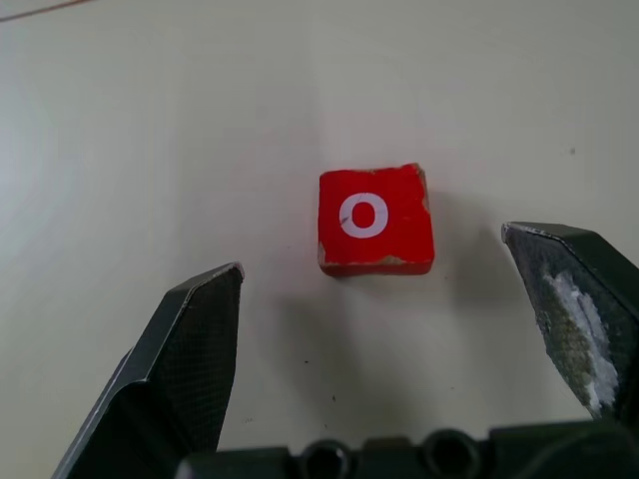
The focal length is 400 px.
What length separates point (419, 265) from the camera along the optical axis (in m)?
0.104

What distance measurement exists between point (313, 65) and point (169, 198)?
0.243 ft

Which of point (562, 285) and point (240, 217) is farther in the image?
point (240, 217)

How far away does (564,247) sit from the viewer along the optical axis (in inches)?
2.91

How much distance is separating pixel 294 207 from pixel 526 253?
0.228ft

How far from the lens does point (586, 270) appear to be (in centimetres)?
6.8

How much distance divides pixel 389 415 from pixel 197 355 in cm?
5.5

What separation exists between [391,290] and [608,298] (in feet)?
0.186

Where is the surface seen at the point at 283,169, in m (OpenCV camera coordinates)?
(-0.011, -0.024, 0.136)

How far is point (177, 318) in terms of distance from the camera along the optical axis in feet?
0.232

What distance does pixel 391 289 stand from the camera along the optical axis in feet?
0.374

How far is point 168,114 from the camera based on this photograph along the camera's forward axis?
15.5cm

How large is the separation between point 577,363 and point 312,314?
0.214 feet

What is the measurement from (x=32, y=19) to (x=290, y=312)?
204 millimetres

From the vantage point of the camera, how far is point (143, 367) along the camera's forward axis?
0.205 ft

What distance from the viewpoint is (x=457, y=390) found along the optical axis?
0.101 m

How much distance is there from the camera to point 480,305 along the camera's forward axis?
107 mm

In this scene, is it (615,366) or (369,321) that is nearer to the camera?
(615,366)

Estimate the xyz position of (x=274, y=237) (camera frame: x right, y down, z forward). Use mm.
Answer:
(-13, -1, 126)

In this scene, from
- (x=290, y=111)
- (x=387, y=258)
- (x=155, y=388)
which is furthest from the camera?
(x=290, y=111)

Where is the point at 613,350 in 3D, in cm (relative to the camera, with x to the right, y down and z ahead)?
(4.9, 1.8, 6.3)

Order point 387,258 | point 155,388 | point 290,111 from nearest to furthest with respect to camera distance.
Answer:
point 155,388
point 387,258
point 290,111
